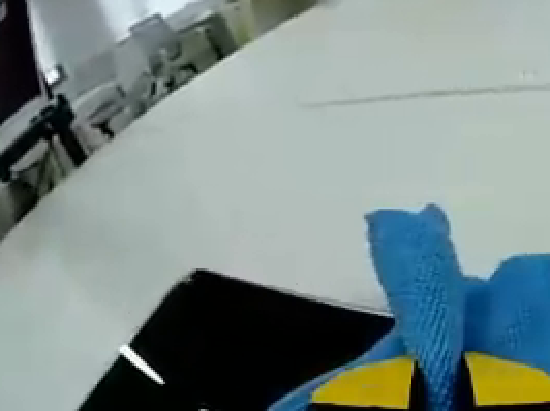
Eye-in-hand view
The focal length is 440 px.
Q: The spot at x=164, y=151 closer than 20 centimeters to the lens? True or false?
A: false
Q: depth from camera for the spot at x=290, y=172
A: approx. 0.302 meters
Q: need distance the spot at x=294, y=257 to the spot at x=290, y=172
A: approx. 0.093 meters
